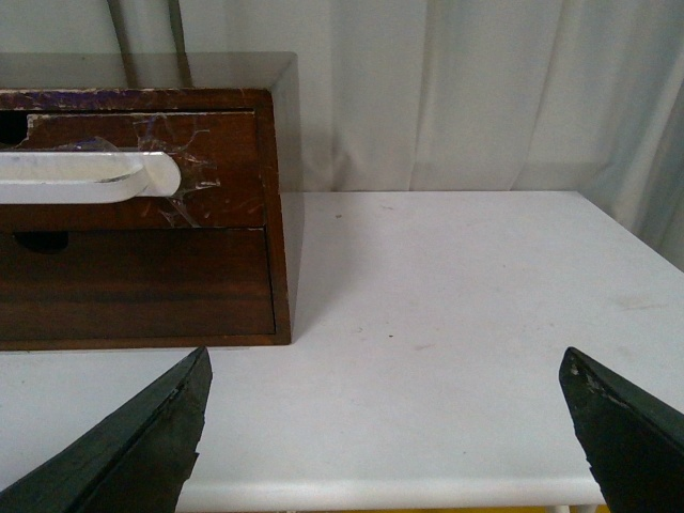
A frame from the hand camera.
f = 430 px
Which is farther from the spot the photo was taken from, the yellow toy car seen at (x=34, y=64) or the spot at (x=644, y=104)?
not in this picture

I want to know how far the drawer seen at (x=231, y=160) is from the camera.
roughly 28.1 centimetres

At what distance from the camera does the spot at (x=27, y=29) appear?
roughly 52.1 centimetres

